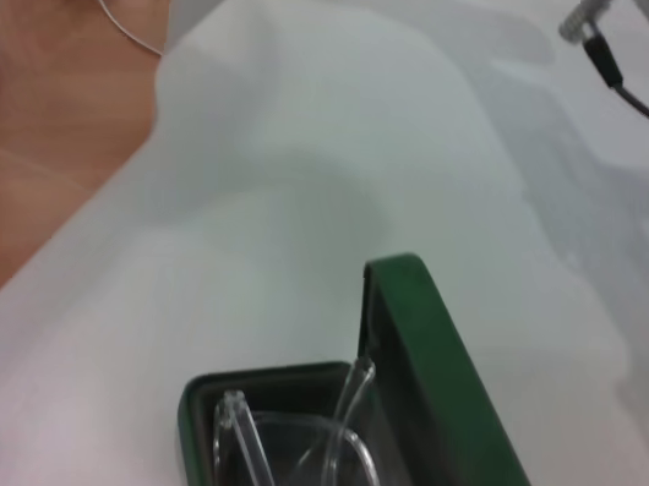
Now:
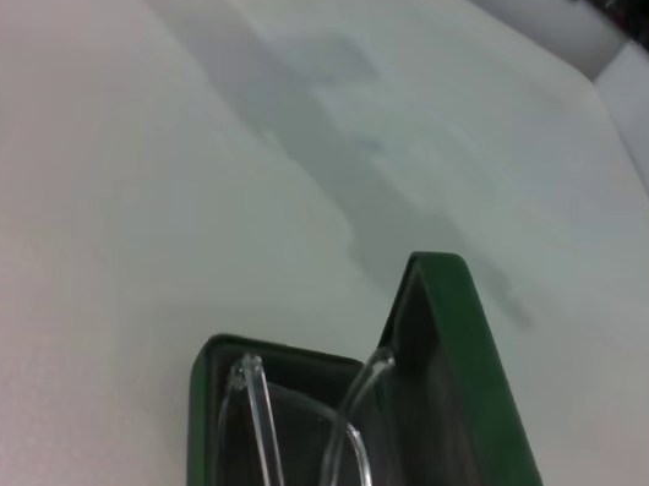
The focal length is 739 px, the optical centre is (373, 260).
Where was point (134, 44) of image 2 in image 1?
[495, 159]
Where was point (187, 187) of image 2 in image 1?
[538, 291]
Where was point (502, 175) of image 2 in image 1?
out of view
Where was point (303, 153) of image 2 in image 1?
[643, 257]
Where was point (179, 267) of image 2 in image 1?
[531, 366]
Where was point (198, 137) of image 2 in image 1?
[548, 243]
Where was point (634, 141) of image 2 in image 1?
out of view
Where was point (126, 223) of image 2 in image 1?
[489, 323]
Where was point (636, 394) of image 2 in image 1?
out of view
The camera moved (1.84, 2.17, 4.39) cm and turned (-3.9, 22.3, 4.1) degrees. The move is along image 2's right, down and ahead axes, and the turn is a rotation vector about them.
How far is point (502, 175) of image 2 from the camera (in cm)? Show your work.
Same point in image 1: out of view, so can't triangulate
Depth ≈ 51.9 cm
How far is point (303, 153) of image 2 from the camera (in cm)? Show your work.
Same point in image 1: (643, 257)
Lens distortion: small
Corrected for the turn = (643, 257) rotated by (3.9, -22.3, -4.1) degrees = (342, 200)
Disparity in y = 200 − 153 = 47 px
Pixels from centre = 200 − 260 = -60 px
Depth = (focal length × move down − pixels from centre × move ahead) ÷ disparity = (739 × 2.17 − (-60) × 4.39) ÷ 47 = (1603.63 − (-263.4)) ÷ 47 = 1867.03 ÷ 47 = 39.7 cm
